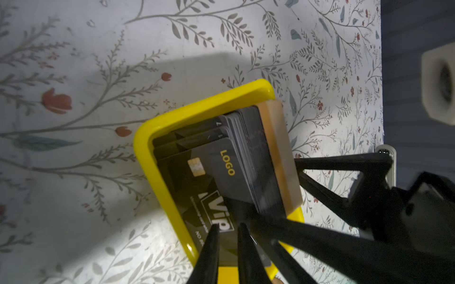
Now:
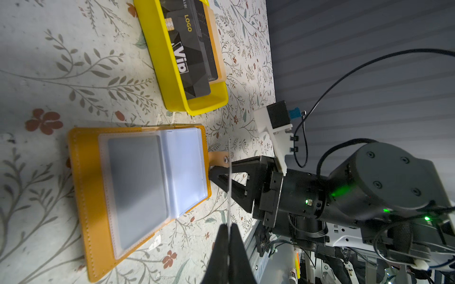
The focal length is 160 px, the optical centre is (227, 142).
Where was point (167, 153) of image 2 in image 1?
out of view
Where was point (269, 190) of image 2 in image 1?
moved
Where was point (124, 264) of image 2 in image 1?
out of view
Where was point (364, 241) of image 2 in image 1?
moved
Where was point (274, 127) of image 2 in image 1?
moved
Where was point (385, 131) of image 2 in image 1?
out of view
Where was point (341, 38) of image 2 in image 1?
out of view
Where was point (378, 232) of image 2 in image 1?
moved
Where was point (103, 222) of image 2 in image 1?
out of view
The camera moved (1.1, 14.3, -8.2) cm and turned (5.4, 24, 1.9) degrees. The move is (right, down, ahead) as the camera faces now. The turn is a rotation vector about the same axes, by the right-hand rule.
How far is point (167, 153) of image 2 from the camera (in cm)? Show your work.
In image 1: out of view, so can't triangulate
Estimated depth ~ 18.1 cm
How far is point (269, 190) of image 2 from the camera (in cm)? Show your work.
In image 1: it moved, so can't triangulate
Estimated depth ~ 19.0 cm
